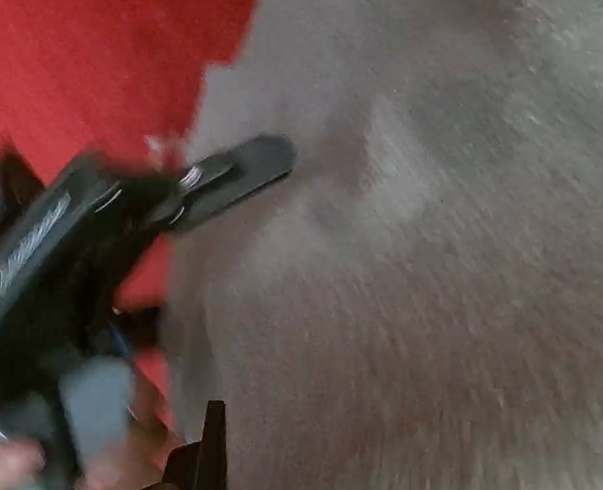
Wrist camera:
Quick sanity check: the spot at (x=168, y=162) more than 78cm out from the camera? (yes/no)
No.
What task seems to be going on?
It's unclear, but a black tool seems to be moving over a fuzzy surface.
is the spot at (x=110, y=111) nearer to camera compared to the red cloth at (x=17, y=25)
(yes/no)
No.
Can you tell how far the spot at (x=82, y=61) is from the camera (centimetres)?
21.1
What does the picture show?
A blurry close-up shows a black tool with a flat, rounded tip over a grey-brown fuzzy surface, with a red area at the upper left.
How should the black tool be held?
Firmly, by its thicker body
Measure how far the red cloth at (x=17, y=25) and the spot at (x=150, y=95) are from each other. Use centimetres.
10.8
